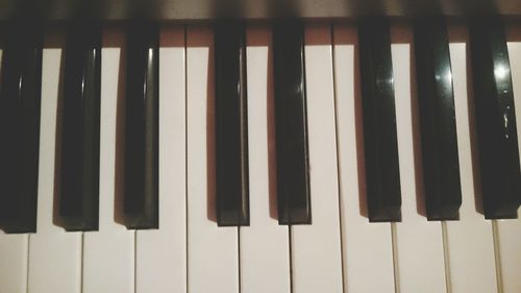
1. I'd like the real length of the black key located at (x=80, y=129), please.
3.6 inches
2. Estimate the distance between the camera and the black key located at (x=80, y=129).
13.8 inches
